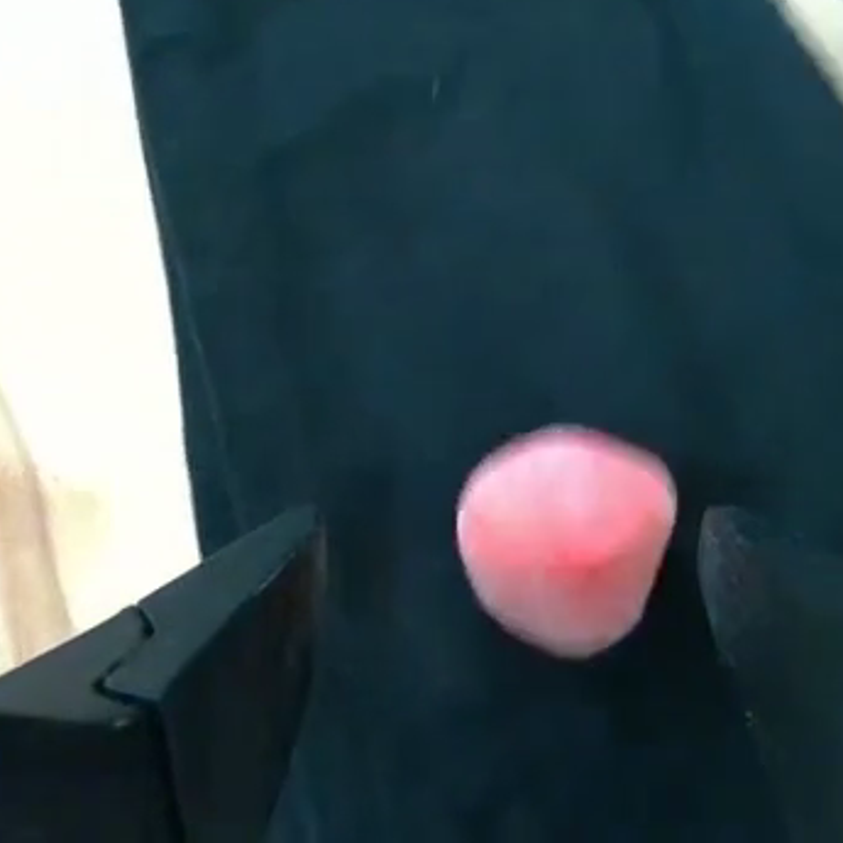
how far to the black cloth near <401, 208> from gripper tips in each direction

2.2 cm left / 3.8 cm up / 7.7 cm forward.

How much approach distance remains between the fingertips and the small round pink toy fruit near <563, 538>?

Approx. 0.8 cm.

